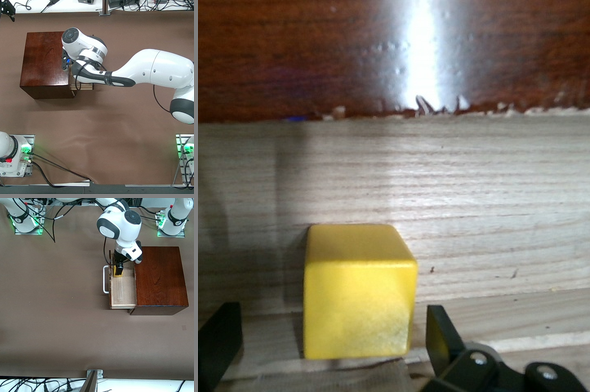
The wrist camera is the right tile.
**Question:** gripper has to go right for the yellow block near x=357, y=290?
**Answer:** Yes.

